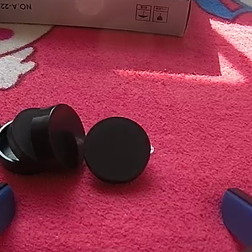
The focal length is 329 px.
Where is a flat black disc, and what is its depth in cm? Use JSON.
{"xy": [118, 149], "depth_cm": 15.8}
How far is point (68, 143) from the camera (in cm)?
16.0
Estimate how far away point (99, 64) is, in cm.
23.6
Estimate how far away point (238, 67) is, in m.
0.24
